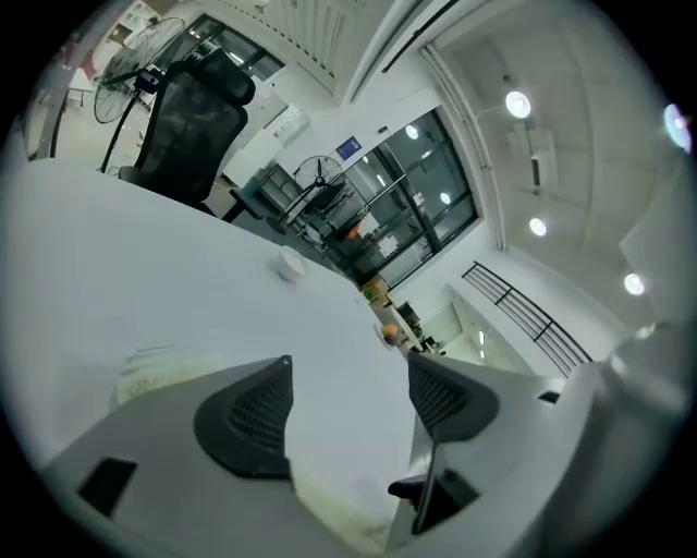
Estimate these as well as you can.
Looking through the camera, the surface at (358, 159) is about 2.76 metres away.
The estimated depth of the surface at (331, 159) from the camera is 2.60 metres.
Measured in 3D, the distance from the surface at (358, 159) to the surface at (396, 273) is 3.11 metres.
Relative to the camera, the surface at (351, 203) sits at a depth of 3.28 metres.
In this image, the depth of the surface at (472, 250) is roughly 4.45 metres.
